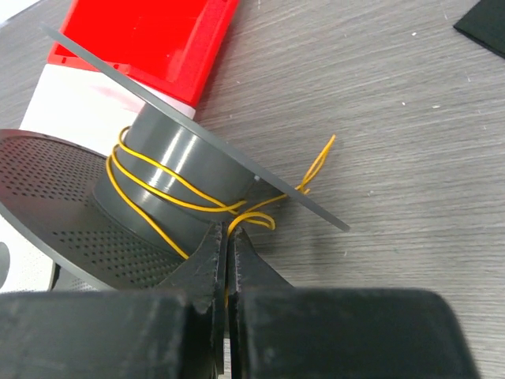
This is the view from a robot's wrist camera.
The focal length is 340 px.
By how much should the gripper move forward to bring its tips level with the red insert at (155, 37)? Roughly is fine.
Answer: Looks like 33 cm.
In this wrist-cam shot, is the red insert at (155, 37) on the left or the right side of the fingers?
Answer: left
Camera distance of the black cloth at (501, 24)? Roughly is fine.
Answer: 23 cm.
